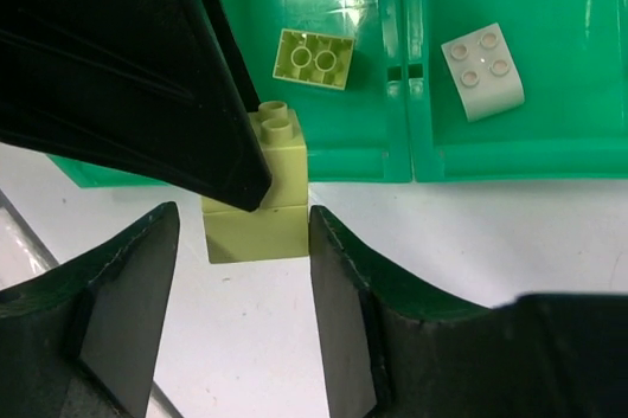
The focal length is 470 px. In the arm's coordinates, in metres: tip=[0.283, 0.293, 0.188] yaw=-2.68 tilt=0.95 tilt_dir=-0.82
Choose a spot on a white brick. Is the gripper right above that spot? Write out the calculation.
White brick: pixel (482, 71)
Going straight down, the gripper lands at: (351, 189)
Error right in the image ≈ 0.079 m
Error up in the image ≈ 0.068 m
Image right, in the arm's axes = (cos(yaw), sin(yaw)) = (cos(-2.68), sin(-2.68)) = (-0.895, -0.445)
Image up, in the arm's axes = (-sin(yaw), cos(yaw)) = (0.445, -0.895)
Move = error right × image right + error up × image up = 0.079 × (-0.895, -0.445) + 0.068 × (0.445, -0.895) = (-0.040, -0.096) m
Target = tip + move = (0.283, 0.293) + (-0.040, -0.096) = (0.243, 0.197) m
Distance to move = √((-0.040)² + (-0.096)²) = 0.104 m
Lined up (within 0.02 m)? 0.104 ≥ 0.02, so no
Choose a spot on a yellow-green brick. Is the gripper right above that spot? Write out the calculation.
Yellow-green brick: pixel (314, 59)
Going straight down, the gripper lands at: (351, 189)
Error right in the image ≈ -0.017 m
Error up in the image ≈ 0.081 m
Image right, in the arm's axes = (cos(yaw), sin(yaw)) = (cos(-2.68), sin(-2.68)) = (-0.895, -0.445)
Image up, in the arm's axes = (-sin(yaw), cos(yaw)) = (0.445, -0.895)
Move = error right × image right + error up × image up = -0.017 × (-0.895, -0.445) + 0.081 × (0.445, -0.895) = (0.051, -0.065) m
Target = tip + move = (0.283, 0.293) + (0.051, -0.065) = (0.334, 0.228) m
Distance to move = √(0.051² + (-0.065)²) = 0.083 m
Lined up (within 0.02 m)? 0.083 ≥ 0.02, so no
